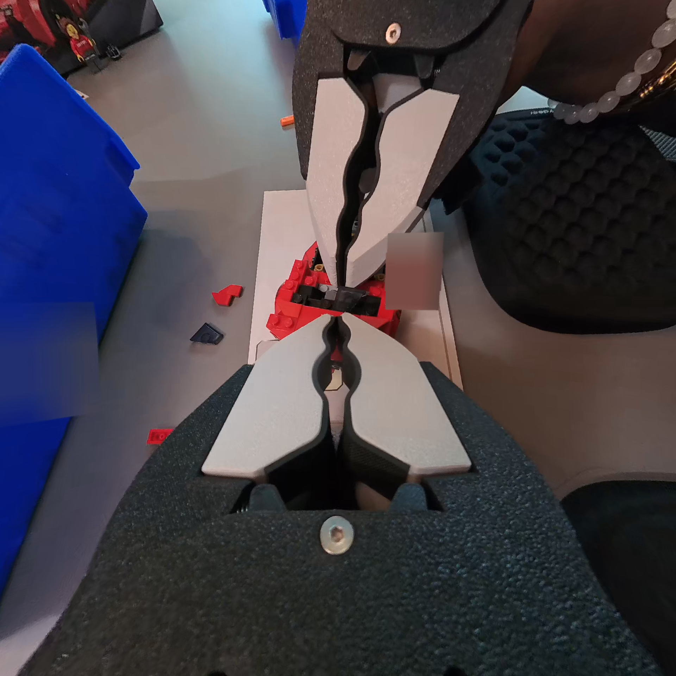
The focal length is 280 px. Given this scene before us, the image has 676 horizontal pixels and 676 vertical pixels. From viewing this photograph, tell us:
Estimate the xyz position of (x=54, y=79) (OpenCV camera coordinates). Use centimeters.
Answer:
(-14.7, -13.4, 14.7)

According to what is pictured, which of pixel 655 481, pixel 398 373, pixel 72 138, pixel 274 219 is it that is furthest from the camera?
pixel 274 219

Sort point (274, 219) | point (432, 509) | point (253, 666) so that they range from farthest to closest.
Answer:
point (274, 219) > point (432, 509) > point (253, 666)

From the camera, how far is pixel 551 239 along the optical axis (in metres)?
0.170

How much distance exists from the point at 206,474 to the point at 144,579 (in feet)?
0.067

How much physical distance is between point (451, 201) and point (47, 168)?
215mm

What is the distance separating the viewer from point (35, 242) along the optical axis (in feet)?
0.472

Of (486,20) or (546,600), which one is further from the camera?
(486,20)

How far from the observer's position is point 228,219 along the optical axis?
8.92 inches

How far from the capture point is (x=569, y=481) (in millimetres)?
138

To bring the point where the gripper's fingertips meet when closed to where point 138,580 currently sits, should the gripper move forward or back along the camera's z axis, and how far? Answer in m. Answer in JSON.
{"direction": "back", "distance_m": 0.099}

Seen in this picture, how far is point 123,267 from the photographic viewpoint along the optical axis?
204 mm

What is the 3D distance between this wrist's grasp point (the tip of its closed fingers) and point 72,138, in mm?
181

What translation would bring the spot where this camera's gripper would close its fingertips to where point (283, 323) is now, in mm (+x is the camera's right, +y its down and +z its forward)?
(-28, 1, 6)

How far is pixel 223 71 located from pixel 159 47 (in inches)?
4.52

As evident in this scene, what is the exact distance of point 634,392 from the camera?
151 millimetres

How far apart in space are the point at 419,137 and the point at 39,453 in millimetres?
247

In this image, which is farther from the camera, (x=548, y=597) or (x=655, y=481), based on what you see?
(x=655, y=481)

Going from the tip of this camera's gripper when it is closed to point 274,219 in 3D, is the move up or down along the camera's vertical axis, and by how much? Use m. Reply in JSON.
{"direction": "up", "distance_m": 0.083}

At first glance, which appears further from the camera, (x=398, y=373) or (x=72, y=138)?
(x=72, y=138)

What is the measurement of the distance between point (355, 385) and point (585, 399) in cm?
13.9

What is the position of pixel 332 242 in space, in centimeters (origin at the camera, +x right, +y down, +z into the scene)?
(-0.3, -4.9, 14.5)

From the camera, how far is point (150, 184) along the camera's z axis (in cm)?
25.2

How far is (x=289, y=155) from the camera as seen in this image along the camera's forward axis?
25.0 cm

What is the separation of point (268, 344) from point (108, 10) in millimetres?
457

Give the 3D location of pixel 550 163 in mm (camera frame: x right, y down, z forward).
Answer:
(144, -118, 192)

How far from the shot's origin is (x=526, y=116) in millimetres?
211
